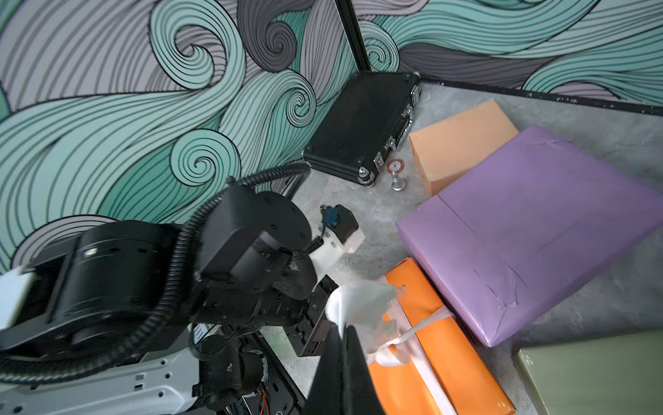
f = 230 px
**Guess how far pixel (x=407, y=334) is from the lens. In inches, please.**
11.1 inches, roughly.

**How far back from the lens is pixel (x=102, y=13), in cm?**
Roughly 35.8 centimeters from the viewpoint.

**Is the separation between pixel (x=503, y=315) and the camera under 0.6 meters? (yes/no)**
yes

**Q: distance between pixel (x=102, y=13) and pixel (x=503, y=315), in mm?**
approx 673 millimeters

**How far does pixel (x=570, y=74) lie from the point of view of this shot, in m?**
About 0.455 meters from the camera.

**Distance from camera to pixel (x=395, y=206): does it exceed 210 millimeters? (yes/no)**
yes

